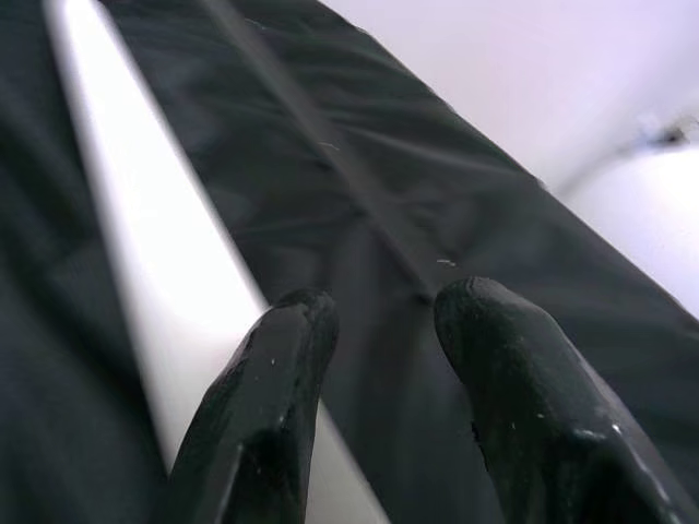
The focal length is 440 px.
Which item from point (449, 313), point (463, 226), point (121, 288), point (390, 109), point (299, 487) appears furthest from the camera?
point (390, 109)

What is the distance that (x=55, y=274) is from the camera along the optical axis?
0.409 feet

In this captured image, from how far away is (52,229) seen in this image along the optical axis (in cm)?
13.5

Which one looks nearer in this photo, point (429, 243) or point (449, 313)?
point (449, 313)

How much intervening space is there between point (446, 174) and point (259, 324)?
0.141m

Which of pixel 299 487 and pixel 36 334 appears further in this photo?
pixel 36 334

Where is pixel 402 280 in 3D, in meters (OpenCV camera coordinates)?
(0.017, 0.008, 0.140)

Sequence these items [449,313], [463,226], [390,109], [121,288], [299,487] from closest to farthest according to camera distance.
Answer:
[299,487] < [449,313] < [121,288] < [463,226] < [390,109]

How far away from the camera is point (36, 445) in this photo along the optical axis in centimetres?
9.5

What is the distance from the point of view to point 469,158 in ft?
0.686

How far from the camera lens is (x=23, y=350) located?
108mm

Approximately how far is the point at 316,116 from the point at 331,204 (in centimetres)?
6.1

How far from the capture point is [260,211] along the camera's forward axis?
151 mm

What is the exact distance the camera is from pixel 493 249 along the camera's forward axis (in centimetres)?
16.4

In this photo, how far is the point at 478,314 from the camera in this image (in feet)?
0.256

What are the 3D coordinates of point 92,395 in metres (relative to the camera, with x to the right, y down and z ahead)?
(-0.061, 0.034, 0.105)

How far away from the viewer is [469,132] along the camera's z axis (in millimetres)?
227

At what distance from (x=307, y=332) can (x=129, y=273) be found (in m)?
0.077

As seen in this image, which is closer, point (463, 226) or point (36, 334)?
point (36, 334)

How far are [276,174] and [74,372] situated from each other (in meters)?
0.092

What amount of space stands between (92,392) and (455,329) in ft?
0.285

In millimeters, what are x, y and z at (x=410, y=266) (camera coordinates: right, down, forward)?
(20, 4, 145)

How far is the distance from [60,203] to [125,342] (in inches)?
2.32
